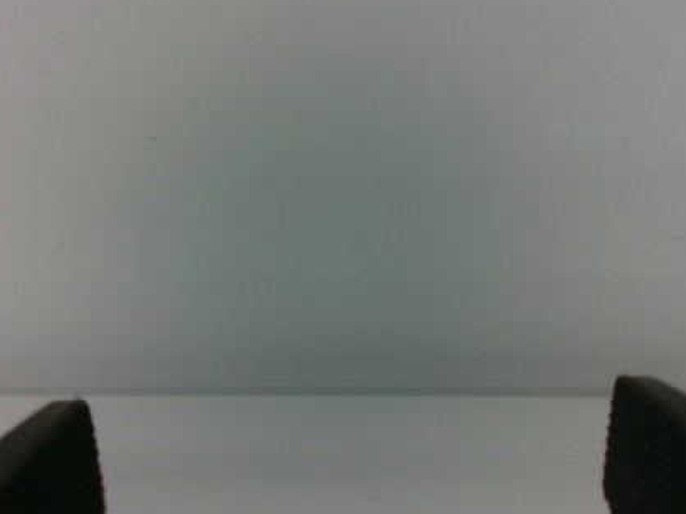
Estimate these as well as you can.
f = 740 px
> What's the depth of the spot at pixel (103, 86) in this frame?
Approximately 60.6 centimetres
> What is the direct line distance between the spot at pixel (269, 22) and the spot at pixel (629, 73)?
Approximately 29.0 centimetres
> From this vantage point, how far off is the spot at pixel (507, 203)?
Approximately 63.7 centimetres
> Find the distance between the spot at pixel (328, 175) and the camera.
Approximately 62.8 centimetres
